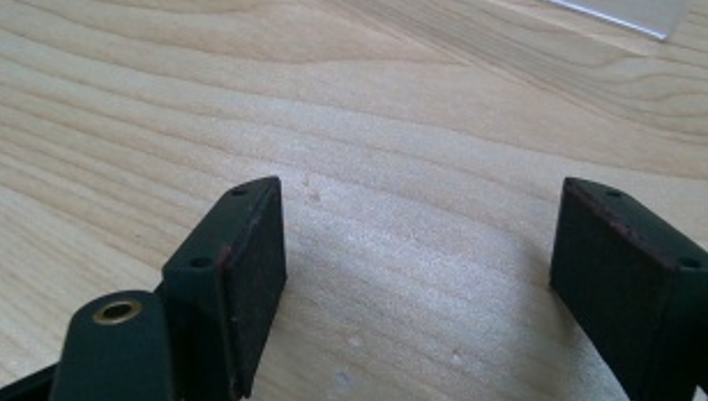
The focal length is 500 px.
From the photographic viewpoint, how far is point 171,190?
0.13 meters

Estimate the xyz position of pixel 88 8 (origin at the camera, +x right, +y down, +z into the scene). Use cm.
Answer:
(-8.4, -6.2, 16.3)

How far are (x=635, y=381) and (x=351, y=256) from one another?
65 millimetres

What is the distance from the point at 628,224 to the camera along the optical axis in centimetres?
7.5

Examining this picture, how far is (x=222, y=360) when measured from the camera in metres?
0.07

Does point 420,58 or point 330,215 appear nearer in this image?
point 330,215

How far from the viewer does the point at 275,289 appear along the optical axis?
0.319 feet

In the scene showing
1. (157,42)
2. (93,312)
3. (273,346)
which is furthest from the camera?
(157,42)

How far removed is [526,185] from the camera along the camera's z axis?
12.5 centimetres

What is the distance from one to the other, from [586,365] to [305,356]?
0.06 m

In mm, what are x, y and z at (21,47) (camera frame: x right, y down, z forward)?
(-101, -47, 156)

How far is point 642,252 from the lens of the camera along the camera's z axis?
0.228 ft

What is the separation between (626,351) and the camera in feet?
0.24

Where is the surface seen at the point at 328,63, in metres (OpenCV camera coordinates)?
(-0.007, -0.040, 0.148)

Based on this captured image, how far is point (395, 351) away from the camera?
0.11 metres

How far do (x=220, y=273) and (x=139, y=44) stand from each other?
114 mm

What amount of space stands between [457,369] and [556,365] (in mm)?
21

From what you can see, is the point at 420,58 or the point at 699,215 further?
the point at 420,58

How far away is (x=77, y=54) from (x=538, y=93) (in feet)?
0.45

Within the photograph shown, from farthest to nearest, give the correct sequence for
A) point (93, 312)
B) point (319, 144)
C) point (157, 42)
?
point (157, 42) > point (319, 144) > point (93, 312)

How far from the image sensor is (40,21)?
161mm

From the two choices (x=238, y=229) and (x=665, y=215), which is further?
(x=665, y=215)

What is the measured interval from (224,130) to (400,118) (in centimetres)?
4.8
